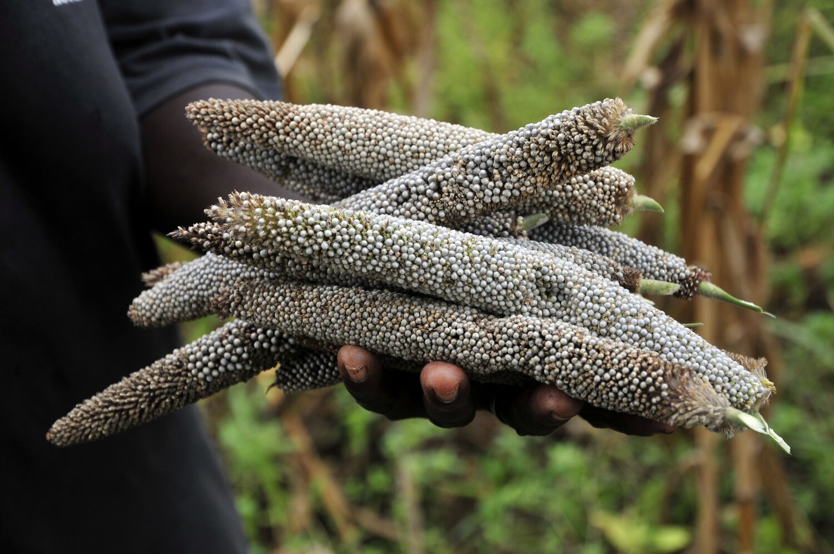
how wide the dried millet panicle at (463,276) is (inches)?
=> 0.9
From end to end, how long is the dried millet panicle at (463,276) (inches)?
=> 8.1
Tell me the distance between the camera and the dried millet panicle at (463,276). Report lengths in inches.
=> 13.4
